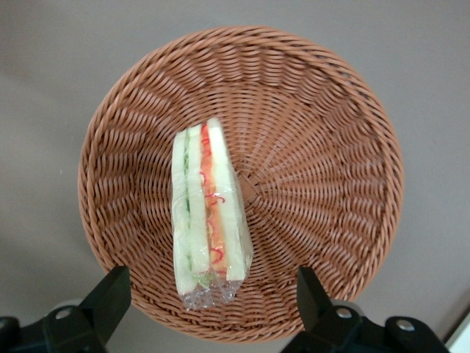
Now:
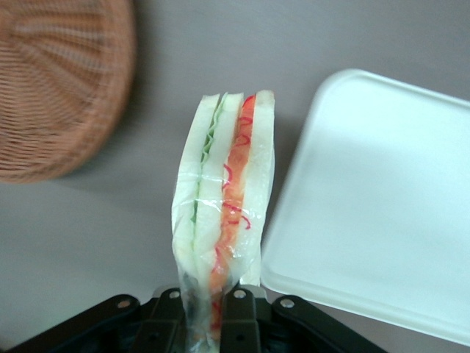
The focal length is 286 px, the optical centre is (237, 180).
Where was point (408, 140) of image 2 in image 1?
out of view
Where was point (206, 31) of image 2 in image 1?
[405, 232]
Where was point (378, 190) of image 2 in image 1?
out of view
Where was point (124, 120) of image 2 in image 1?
hidden
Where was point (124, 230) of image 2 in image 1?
out of view
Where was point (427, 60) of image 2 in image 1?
out of view
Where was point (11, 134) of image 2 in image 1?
hidden
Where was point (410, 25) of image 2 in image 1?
out of view
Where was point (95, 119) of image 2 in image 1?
hidden
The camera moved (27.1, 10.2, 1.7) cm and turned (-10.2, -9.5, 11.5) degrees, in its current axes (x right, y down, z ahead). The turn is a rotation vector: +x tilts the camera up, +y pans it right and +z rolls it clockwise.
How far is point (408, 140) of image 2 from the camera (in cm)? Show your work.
Same point in image 1: out of view, so can't triangulate
Depth ~ 28.2 cm
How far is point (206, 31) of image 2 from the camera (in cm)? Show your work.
Same point in image 1: (405, 232)
Lens distortion: small
Corrected for the turn = (405, 232) rotated by (10.2, 9.5, -11.5) degrees = (478, 140)
Parallax in x = 478 - 206 = 272 px
Pixels from centre = 478 - 237 = 241 px
Depth = (focal length * move right - pixels from centre * move ahead) / parallax = (286 * 27.1 - 241 * 1.7) / 272 = (7750.6 - 409.7) / 272 = 7340.9 / 272 = 27.0 cm
